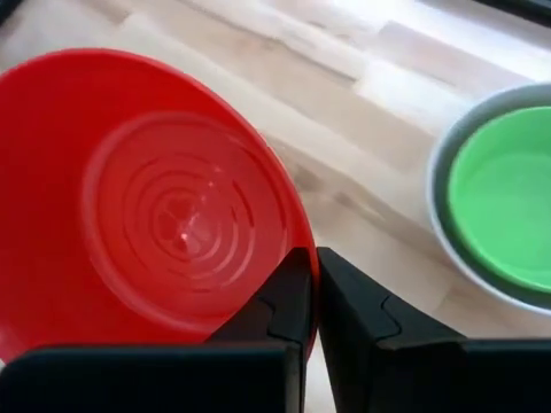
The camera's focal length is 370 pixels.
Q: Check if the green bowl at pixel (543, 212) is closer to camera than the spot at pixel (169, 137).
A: no
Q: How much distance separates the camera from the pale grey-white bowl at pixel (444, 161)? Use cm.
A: 24.3 cm
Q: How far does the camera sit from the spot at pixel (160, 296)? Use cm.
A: 15.2 cm
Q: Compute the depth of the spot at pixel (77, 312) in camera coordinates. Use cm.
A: 14.0 cm
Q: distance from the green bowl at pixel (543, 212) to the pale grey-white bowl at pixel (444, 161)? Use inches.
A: 3.7 in
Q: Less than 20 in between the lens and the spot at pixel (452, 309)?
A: yes
